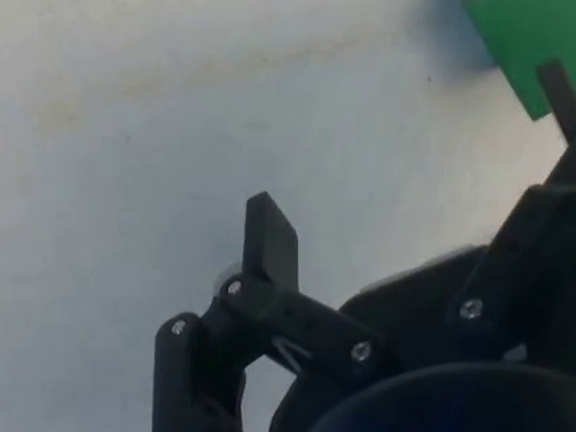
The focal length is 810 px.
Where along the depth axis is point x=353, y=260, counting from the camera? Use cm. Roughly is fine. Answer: 37 cm
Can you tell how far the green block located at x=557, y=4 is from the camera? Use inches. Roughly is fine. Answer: 10 in
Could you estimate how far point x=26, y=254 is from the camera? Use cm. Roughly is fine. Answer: 37 cm
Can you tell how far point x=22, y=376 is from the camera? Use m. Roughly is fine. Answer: 0.41 m
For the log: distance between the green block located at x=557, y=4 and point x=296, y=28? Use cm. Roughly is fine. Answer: 10 cm
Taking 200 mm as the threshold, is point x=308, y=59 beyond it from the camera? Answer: yes
